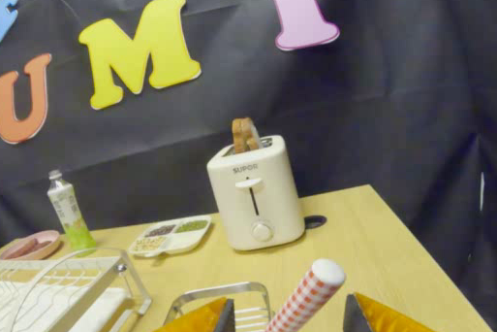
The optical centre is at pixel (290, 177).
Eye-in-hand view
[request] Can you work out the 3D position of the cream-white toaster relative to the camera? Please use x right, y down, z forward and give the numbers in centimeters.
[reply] (-5.7, -0.8, 42.6)
